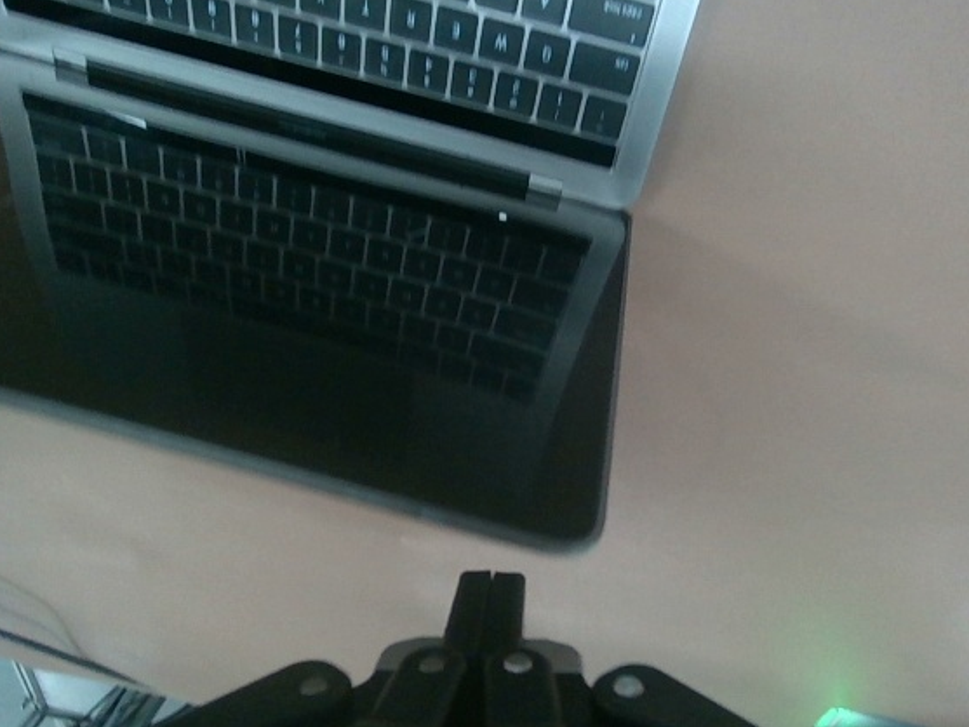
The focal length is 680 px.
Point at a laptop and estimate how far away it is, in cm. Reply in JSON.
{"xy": [324, 183], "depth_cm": 27.1}
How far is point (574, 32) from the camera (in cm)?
26.1
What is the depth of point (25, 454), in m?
0.461
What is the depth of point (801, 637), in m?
0.450
